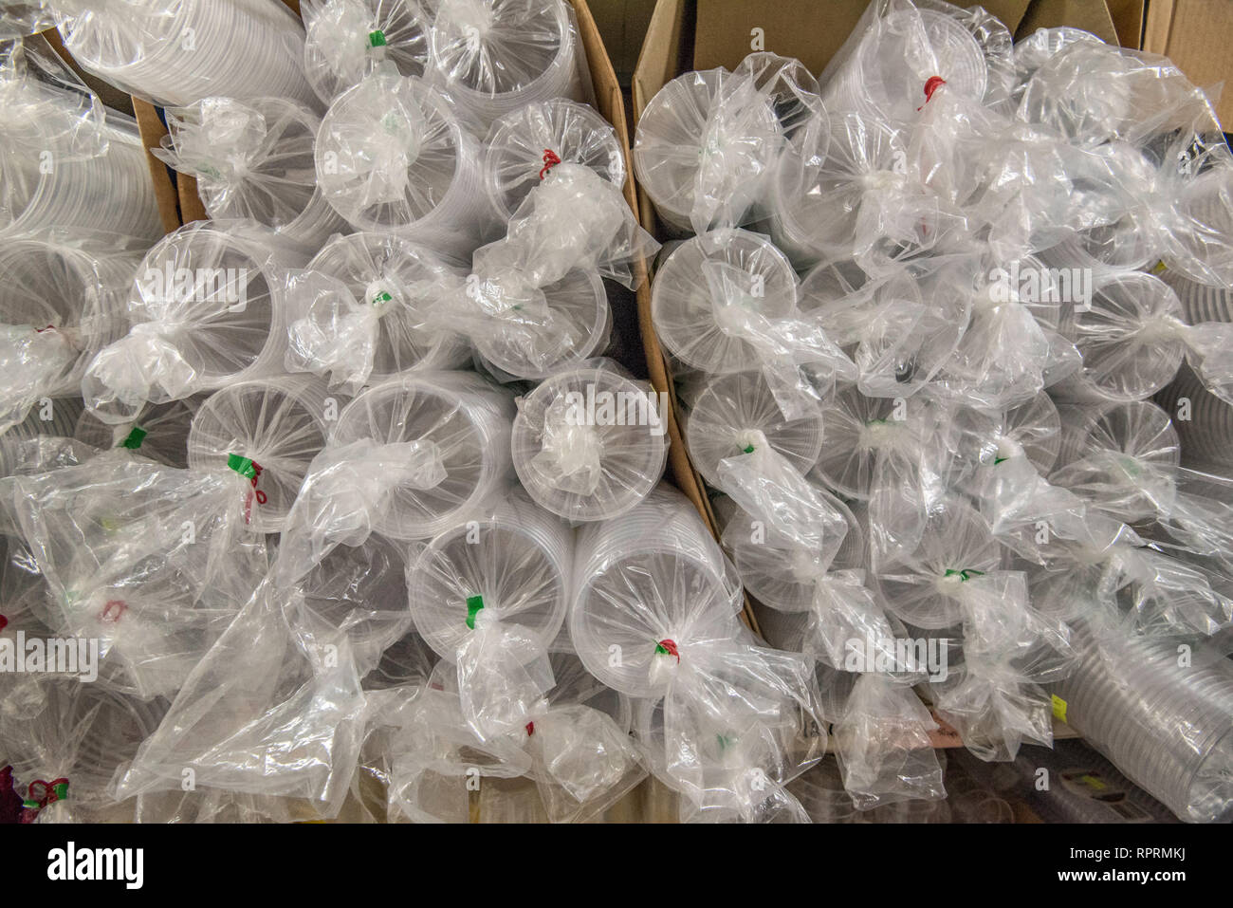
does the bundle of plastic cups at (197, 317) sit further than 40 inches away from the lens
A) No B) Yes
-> A
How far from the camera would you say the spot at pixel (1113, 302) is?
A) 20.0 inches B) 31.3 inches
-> A
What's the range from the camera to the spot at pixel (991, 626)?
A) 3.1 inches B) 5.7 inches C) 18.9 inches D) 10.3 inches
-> C
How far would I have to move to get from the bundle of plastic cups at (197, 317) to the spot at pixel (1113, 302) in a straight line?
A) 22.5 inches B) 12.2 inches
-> A
